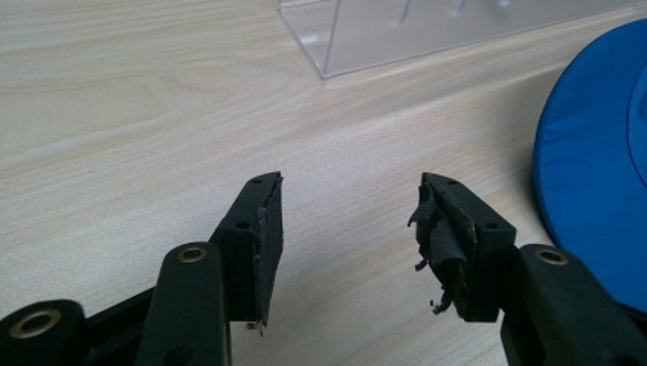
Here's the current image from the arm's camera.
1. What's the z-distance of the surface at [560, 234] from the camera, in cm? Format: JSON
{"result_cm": 14.9}
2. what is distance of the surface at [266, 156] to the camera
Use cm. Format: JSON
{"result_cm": 14.9}
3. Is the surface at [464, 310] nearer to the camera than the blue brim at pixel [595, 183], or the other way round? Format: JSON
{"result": "surface at [464, 310]"}
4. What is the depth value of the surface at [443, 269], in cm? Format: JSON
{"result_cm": 7.8}
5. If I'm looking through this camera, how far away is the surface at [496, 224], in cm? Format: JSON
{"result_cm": 7.2}
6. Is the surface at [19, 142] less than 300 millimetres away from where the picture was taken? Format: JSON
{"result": true}
